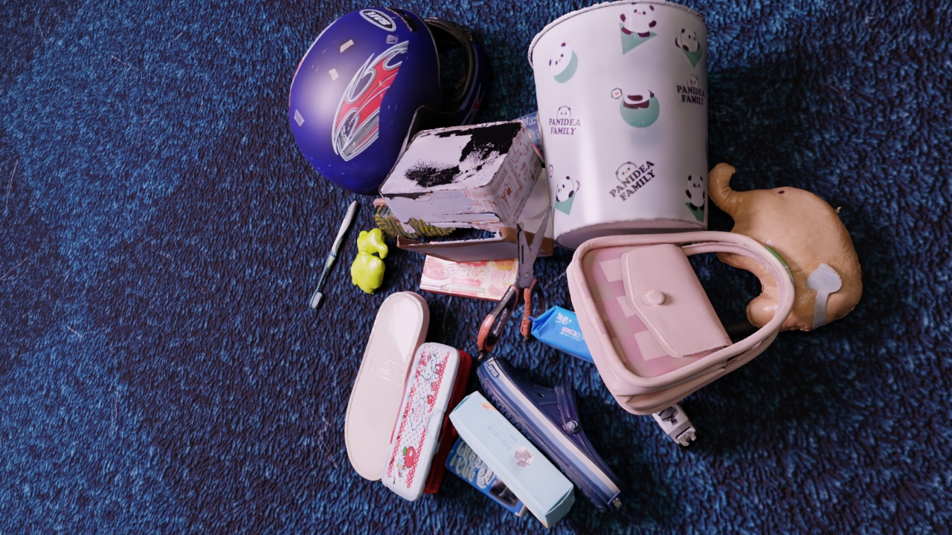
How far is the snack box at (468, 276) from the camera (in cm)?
99.6
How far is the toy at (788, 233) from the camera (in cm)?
80.6
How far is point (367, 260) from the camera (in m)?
1.041
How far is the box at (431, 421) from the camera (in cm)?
90.5
